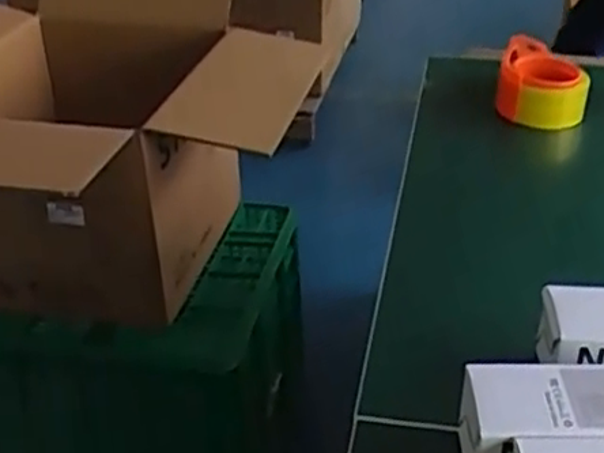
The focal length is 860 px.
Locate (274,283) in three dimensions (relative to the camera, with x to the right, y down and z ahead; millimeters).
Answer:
(-46, 94, 1419)

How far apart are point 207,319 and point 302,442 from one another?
407 millimetres

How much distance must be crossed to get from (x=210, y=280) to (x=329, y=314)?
295 mm

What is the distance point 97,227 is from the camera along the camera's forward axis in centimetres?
119.9

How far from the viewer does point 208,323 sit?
1257 millimetres

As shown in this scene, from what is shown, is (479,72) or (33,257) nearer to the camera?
(479,72)

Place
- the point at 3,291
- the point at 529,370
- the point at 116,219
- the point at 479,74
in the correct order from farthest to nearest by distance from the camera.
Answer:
the point at 3,291, the point at 116,219, the point at 479,74, the point at 529,370

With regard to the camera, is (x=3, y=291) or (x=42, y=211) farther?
(x=3, y=291)

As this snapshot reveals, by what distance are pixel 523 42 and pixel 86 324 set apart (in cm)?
75.5

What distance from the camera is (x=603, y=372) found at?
536 millimetres

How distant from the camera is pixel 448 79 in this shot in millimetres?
1062

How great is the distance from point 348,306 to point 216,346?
42.8cm

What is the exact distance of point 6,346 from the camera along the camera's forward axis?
52.73 inches

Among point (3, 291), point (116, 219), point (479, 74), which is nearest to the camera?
point (479, 74)

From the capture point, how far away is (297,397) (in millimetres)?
1582

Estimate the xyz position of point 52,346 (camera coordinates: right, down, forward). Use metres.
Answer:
(-0.378, 0.181, 1.321)

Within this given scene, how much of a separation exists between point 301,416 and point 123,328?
16.73 inches

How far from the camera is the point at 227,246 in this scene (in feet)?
4.87

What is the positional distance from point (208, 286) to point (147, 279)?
0.493ft

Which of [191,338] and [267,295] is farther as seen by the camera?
[267,295]

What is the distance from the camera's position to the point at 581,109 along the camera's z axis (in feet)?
3.33

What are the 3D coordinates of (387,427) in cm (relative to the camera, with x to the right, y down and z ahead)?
(5.9, 13.9, 59.2)

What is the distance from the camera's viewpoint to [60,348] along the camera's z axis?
4.317 ft
